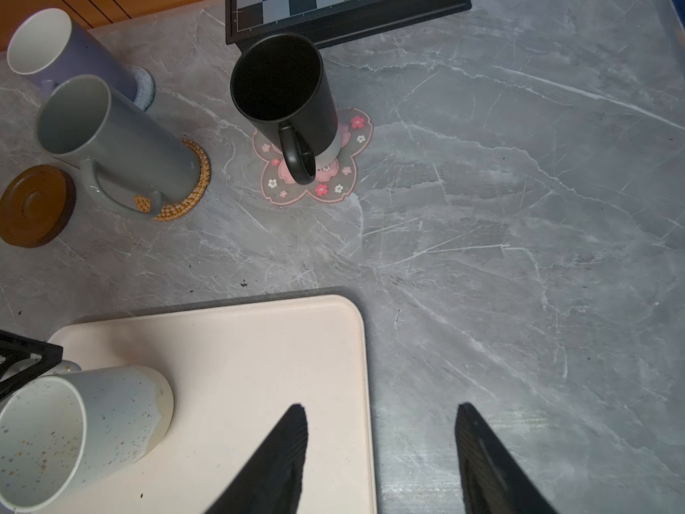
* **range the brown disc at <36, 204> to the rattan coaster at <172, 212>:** 8 in
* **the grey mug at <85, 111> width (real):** 4 in
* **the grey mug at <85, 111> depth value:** 12 in
